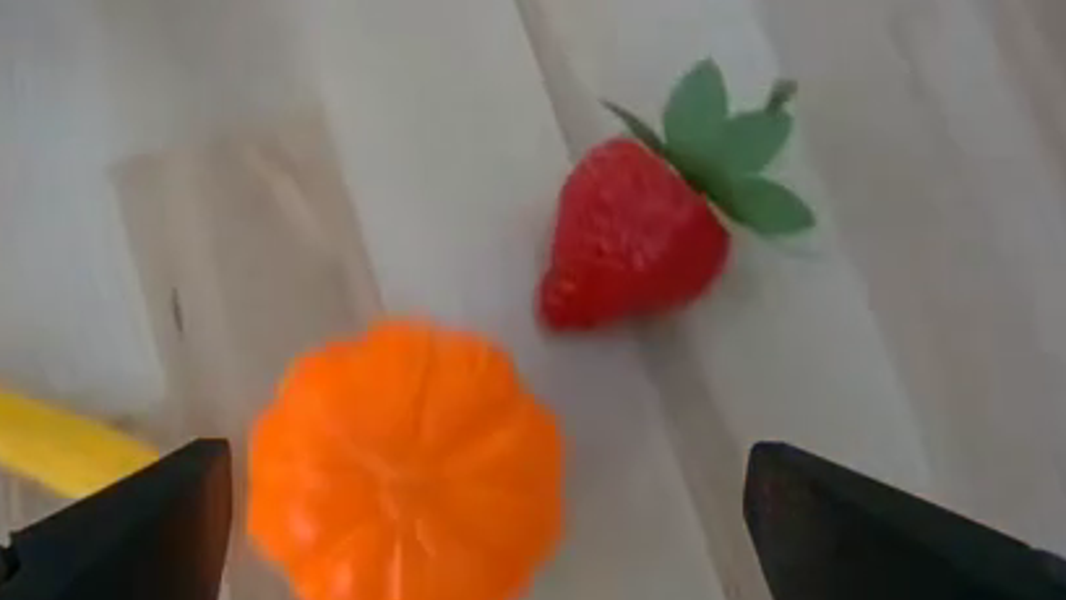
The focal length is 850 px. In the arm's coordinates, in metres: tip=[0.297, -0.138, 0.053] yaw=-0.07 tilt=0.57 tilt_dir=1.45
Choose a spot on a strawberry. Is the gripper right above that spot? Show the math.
Strawberry: at (637, 256)
Going straight down, the gripper lands at: (483, 481)
Gap right in the image ≈ 0.027 m
Gap up in the image ≈ 0.037 m
Image right, in the arm's axes = (cos(yaw), sin(yaw)) = (cos(-0.07), sin(-0.07)) = (0.998, -0.070)
Image up, in the arm's axes = (-sin(yaw), cos(yaw)) = (0.070, 0.998)
Move = gap right × image right + gap up × image up = 0.027 × (0.998, -0.070) + 0.037 × (0.070, 0.998) = (0.030, 0.035) m
New position = tip + move = (0.297, -0.138) + (0.030, 0.035) = (0.327, -0.103) m
Distance to move = √(0.030² + 0.035²) = 0.046 m
Lined up (within 0.02 m)? 0.046 ≥ 0.02, so no
